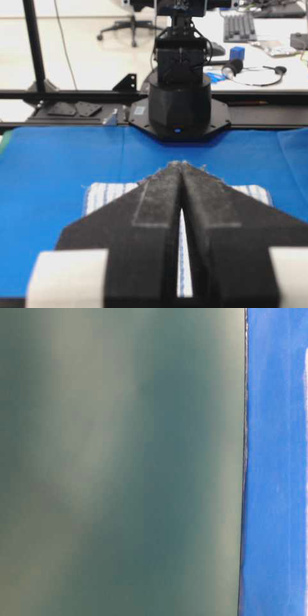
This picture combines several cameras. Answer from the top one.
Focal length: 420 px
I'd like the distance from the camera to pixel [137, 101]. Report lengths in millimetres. Looks like 891 mm.
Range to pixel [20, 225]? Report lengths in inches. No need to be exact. It's roughly 23 in from the lens.
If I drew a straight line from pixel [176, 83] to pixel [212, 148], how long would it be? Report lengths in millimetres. About 135 mm apart.
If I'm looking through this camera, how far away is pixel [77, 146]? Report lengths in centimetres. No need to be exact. Its depth is about 77 cm.
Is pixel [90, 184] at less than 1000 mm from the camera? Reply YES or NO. YES
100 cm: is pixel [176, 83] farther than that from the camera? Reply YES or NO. NO
